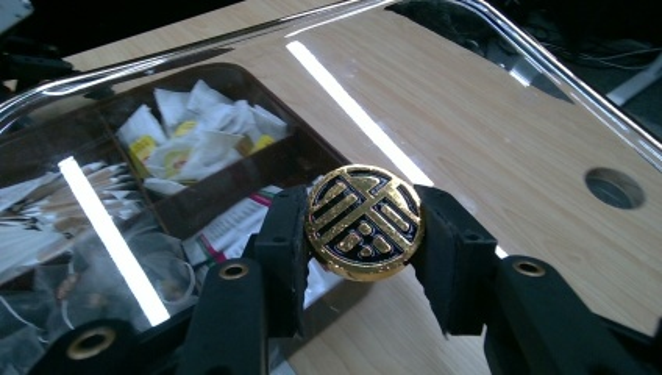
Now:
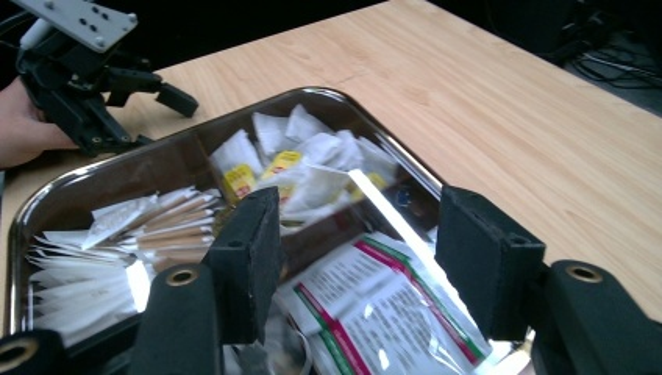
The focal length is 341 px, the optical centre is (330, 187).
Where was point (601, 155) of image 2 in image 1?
[472, 110]
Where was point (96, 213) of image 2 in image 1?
[0, 192]
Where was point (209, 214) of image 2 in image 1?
[115, 182]
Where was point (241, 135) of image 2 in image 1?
[143, 109]
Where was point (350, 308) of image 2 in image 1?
[233, 242]
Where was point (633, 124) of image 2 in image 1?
[500, 84]
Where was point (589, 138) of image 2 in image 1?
[464, 97]
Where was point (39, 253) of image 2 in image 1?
out of view
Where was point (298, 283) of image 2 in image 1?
[200, 234]
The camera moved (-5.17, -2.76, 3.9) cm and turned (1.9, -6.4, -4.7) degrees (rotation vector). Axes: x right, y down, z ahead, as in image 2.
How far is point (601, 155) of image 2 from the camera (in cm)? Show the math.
In image 1: (472, 110)
Lens distortion: small
Without the rotation = (472, 110) rotated by (-1.9, 6.4, 4.7) degrees = (524, 132)
Shift in x = 524 - 601 = -77 px
Pixels from centre = 524 - 330 = 194 px
Depth = (focal length * move right - pixels from centre * move ahead) / shift = (341 * (-5.17) - 194 * 3.9) / (-77) = (-1762.97 - 756.6) / (-77) = -2519.57 / (-77) = 32.7 cm
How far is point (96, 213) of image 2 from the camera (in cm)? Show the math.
In image 1: (0, 192)
Lens distortion: small
Without the rotation = (0, 192) rotated by (-1.9, 6.4, 4.7) degrees = (67, 179)
Shift in y = 179 - 213 = -34 px
Pixels from centre = 179 - 187 = -8 px
Depth = (focal length * move down - pixels from centre * move ahead) / shift = (341 * (-2.76) - (-8) * 3.9) / (-34) = (-941.16 - (-31.2)) / (-34) = -909.96 / (-34) = 26.8 cm
